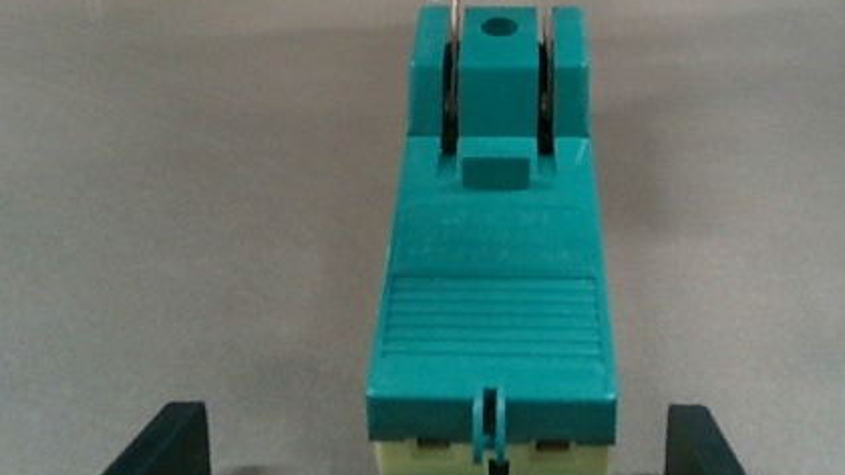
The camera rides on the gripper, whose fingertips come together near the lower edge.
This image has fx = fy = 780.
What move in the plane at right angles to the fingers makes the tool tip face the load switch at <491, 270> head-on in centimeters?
1.2 right and 4.2 up
